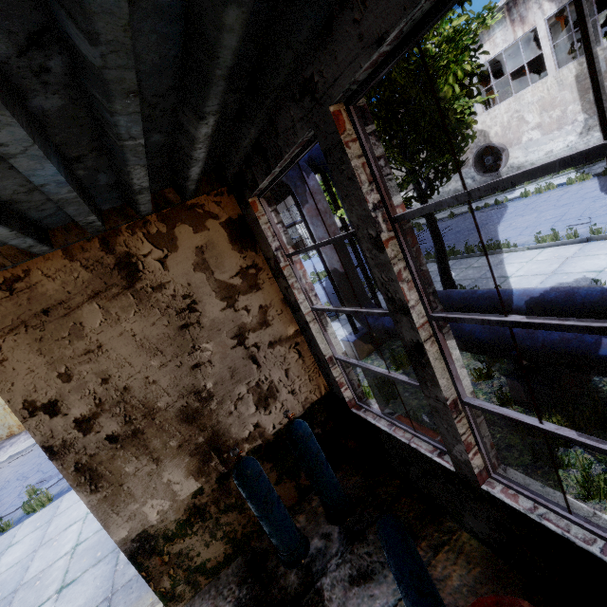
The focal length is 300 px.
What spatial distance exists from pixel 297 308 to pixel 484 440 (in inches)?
98.3

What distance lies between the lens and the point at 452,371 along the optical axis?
2352 mm

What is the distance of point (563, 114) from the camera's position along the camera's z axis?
17016 mm

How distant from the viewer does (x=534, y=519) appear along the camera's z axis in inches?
86.7

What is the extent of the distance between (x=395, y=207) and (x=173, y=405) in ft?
11.2

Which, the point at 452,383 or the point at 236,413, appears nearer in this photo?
the point at 452,383

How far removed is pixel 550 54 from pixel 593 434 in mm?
21895

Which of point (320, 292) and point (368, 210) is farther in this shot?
point (320, 292)

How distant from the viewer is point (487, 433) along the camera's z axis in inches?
102

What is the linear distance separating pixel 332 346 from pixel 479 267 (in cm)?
846

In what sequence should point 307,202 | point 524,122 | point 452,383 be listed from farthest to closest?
1. point 524,122
2. point 307,202
3. point 452,383

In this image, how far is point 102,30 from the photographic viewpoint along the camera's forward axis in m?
1.09

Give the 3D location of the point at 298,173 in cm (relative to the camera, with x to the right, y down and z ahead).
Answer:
(-11, -280, 651)

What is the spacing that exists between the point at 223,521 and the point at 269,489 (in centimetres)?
107

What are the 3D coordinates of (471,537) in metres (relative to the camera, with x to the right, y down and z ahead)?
(1.76, 2.44, 3.17)

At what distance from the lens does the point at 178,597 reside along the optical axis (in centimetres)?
384

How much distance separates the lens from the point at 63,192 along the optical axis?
82.3 inches

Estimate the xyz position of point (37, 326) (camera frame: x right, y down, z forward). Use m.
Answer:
(-2.81, 0.25, 3.21)

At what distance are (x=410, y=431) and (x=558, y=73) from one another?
22.8 meters

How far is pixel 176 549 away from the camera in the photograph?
382cm

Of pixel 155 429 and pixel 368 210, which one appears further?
pixel 155 429

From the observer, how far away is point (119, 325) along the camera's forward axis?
11.5 ft

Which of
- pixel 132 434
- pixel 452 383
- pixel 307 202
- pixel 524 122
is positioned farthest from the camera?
pixel 524 122
